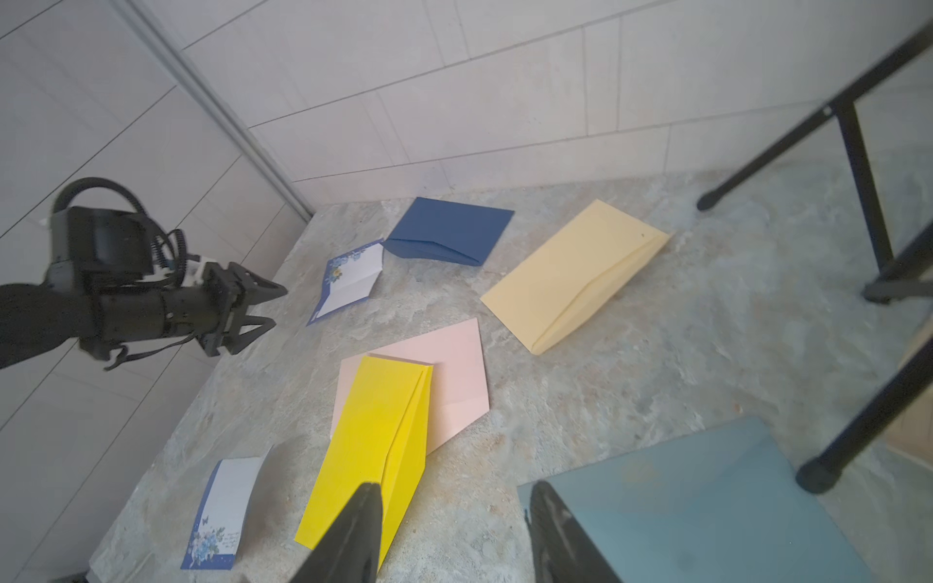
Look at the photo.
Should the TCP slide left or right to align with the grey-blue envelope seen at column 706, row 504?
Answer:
My answer: right.
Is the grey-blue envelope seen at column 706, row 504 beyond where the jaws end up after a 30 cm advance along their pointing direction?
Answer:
no
